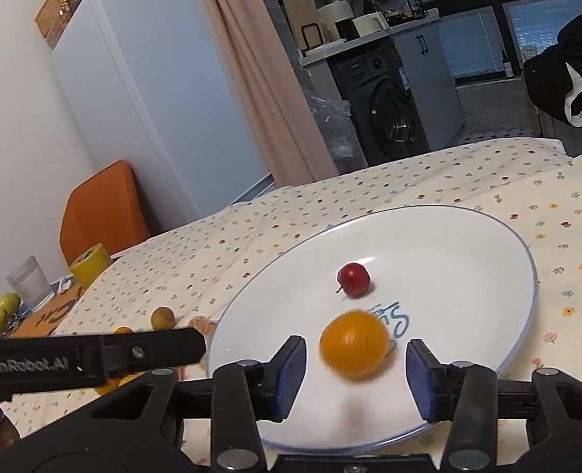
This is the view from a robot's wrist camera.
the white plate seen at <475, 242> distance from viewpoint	23.7 centimeters
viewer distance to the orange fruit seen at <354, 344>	19.0 centimeters
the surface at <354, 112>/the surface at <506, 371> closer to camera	the surface at <506, 371>
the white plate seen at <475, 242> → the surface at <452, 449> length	20.6 centimeters
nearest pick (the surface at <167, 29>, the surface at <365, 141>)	the surface at <167, 29>
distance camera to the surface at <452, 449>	5.6 centimeters
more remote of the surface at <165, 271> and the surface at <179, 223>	the surface at <179, 223>
